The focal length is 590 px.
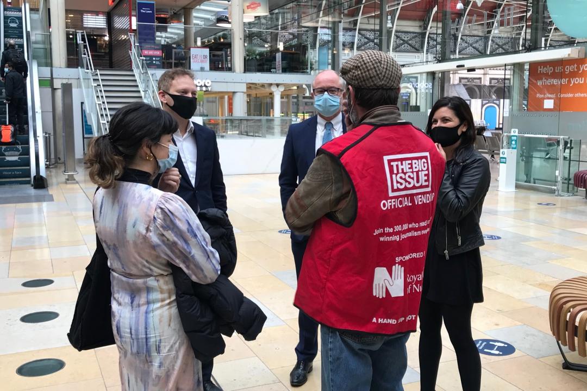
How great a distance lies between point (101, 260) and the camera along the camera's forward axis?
7.07 feet

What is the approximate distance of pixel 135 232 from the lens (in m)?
1.93

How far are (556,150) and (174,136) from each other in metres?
10.8

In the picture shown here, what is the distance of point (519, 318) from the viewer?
4.67 metres

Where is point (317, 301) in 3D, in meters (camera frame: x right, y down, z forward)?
(0.08, 0.36, 2.01)

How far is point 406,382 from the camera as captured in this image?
3514mm

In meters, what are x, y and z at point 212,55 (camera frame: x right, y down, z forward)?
(-2.69, -4.69, 19.81)

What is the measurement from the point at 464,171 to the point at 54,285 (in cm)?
421

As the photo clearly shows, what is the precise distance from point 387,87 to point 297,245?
60.0 inches

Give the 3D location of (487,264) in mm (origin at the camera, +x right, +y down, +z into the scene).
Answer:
(2073, 742, 6355)

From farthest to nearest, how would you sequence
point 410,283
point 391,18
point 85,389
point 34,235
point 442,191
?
point 391,18 → point 34,235 → point 85,389 → point 442,191 → point 410,283

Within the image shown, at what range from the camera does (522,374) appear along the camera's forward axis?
11.9 ft

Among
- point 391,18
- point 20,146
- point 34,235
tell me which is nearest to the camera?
point 34,235

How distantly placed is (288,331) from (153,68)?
51.5 feet

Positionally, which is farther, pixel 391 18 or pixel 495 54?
pixel 391 18

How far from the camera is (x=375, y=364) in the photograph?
2158mm

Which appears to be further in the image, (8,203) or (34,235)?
(8,203)

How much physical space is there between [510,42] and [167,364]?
14100 millimetres

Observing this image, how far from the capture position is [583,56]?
12.0 meters

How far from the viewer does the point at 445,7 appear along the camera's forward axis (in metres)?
17.5

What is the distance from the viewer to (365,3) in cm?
2184

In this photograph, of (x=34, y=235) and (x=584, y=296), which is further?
(x=34, y=235)

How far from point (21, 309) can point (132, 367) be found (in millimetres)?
3322
